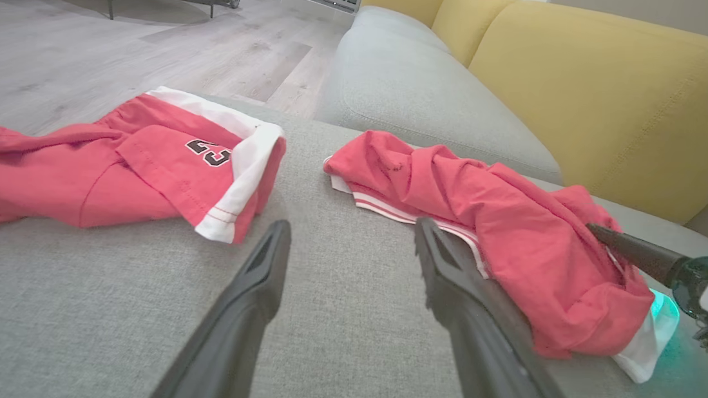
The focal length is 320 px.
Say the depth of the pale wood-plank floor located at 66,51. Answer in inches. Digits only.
47.0
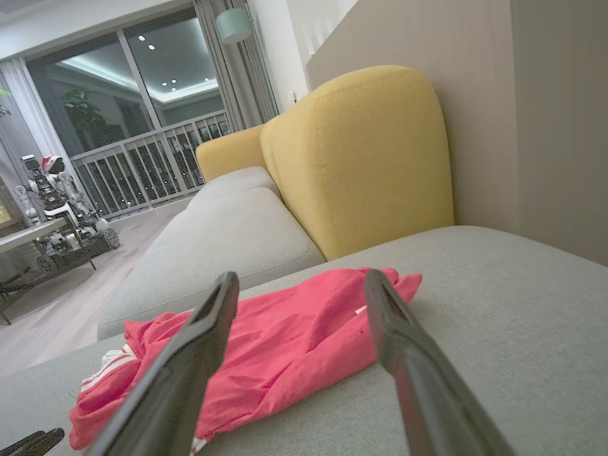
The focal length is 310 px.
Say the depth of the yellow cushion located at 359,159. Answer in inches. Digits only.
25.8
